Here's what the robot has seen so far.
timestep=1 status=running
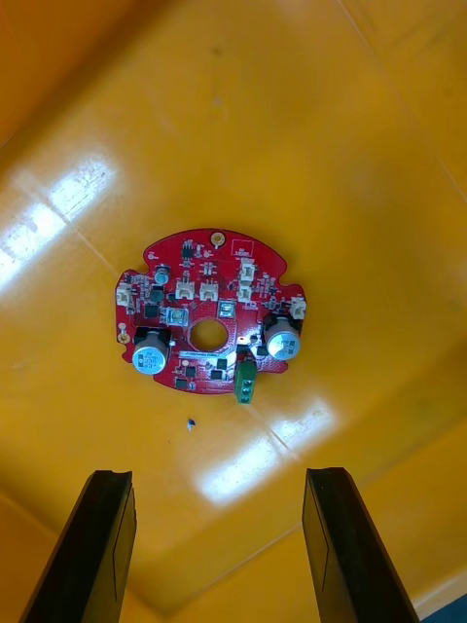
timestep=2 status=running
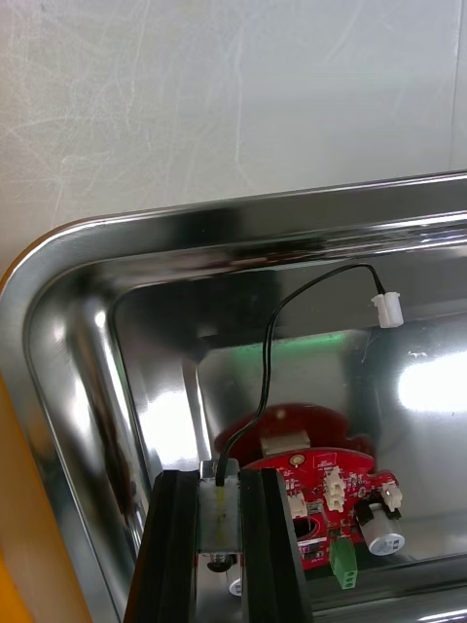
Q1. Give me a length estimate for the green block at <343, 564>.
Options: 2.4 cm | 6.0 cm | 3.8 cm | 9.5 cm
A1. 2.4 cm

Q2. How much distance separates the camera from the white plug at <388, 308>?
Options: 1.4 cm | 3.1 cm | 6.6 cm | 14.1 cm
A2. 14.1 cm

